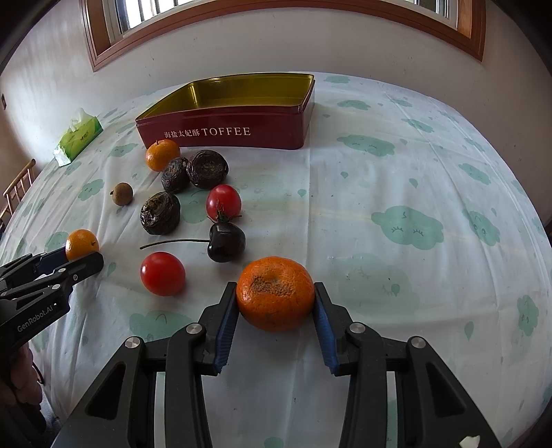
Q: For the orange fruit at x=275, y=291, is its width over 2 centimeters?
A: yes
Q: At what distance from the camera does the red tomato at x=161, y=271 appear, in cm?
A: 11.5 centimeters
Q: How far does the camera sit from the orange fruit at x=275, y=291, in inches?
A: 3.8 inches
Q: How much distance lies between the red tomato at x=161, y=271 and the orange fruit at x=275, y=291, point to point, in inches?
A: 2.8 inches
